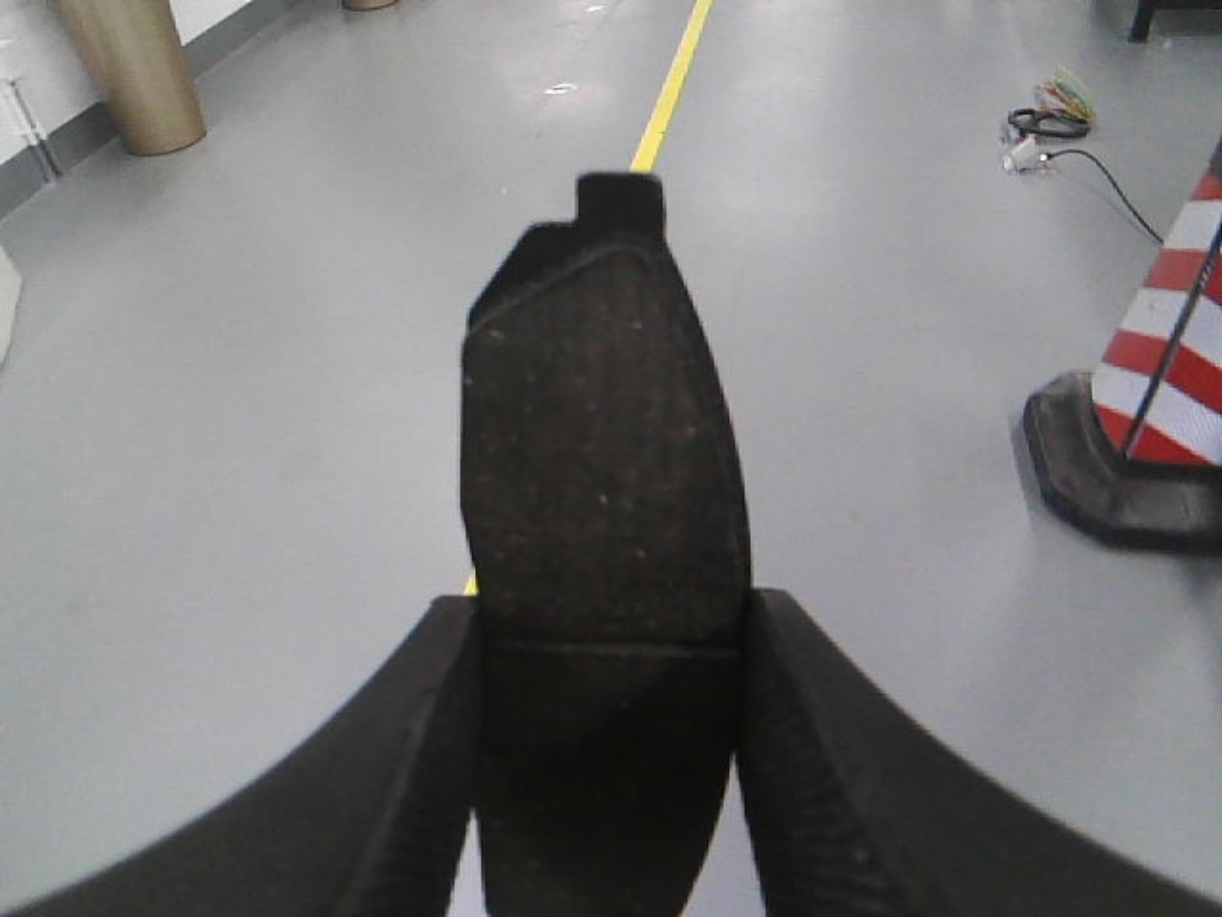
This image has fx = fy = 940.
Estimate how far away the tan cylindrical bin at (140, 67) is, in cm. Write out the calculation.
Real size ≈ 25.8 cm
Edge pixels: (95, 82), (184, 53)
Apparent size = √((184 − 95)² + (82 − 53)²) = 94 px
Depth = focal length × real size ÷ apparent size = 940 × 25.8 ÷ 94 = 258.0 cm
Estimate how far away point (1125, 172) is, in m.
2.32
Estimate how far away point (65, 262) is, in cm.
238.0
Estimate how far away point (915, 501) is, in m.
1.54
